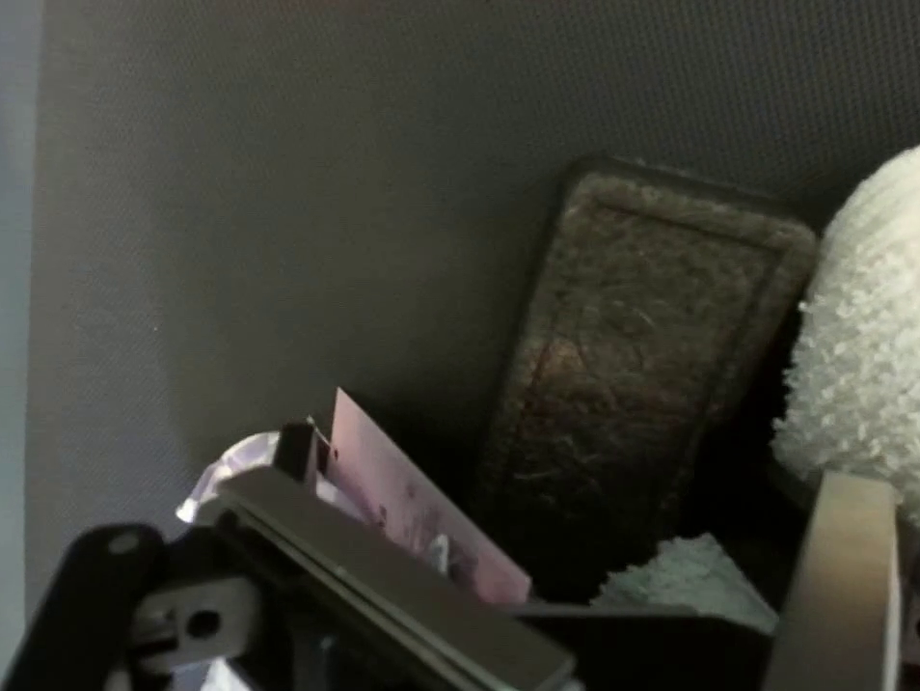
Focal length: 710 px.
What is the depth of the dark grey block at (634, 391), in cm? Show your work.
Actual size ≈ 5.1 cm
Edge pixels: (515, 352), (722, 421)
Apparent size = √((722 − 515)² + (421 − 352)²) = 218 px
Depth = focal length × actual size / apparent size = 710 × 5.1 / 218 = 16.6 cm
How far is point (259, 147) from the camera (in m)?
0.20
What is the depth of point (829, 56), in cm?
16.2
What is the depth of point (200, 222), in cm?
20.7
